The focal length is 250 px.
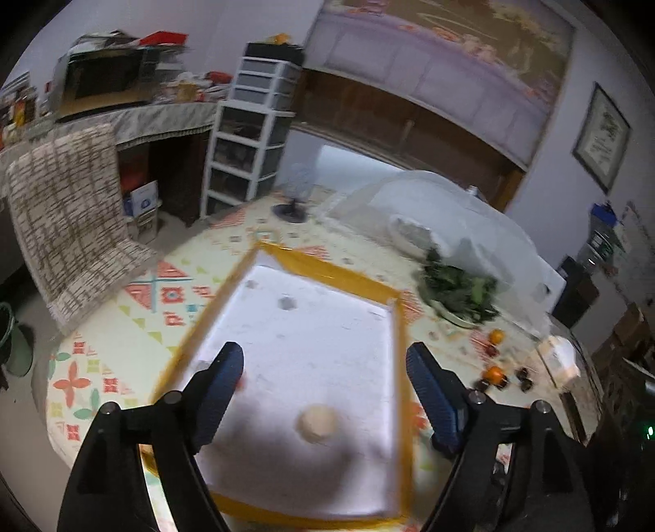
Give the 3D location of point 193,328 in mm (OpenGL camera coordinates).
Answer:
(-125, -48, -212)

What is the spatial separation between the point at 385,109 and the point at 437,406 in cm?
165.6

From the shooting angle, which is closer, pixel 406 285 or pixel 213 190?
pixel 406 285

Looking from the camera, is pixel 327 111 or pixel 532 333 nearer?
pixel 532 333

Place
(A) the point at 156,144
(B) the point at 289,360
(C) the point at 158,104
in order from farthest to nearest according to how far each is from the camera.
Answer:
(A) the point at 156,144
(C) the point at 158,104
(B) the point at 289,360

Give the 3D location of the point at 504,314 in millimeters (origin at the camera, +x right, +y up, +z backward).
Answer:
(453, -94, -517)

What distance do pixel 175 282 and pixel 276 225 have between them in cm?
24.3

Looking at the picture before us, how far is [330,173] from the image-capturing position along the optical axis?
0.94m

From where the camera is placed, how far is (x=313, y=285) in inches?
14.94

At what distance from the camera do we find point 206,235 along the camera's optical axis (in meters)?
0.39

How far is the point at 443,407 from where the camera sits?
7.2 centimetres

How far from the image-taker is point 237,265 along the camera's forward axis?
299mm

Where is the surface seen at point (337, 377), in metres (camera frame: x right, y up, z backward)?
(0.014, -0.114, -0.271)

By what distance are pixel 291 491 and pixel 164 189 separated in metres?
1.90

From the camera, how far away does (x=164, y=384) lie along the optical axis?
0.17 meters

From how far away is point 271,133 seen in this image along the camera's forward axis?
4.013 ft

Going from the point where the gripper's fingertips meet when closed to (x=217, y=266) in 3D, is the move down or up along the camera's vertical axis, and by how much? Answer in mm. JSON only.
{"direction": "up", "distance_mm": 51}

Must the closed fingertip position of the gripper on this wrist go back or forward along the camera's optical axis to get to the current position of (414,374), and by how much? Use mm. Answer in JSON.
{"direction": "back", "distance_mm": 28}

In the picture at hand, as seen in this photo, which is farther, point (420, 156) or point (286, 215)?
point (420, 156)

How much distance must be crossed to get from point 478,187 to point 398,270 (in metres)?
1.30

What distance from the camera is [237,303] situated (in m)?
0.30

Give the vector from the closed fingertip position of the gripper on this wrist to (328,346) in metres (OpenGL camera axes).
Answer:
(0.004, -0.050, -0.172)

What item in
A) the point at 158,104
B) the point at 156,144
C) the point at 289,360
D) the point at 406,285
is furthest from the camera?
the point at 156,144

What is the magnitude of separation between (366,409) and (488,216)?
1.897 ft

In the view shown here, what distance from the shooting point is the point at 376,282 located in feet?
1.22

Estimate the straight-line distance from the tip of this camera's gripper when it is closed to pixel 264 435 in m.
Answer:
0.14

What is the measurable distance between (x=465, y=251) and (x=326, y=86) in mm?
1447
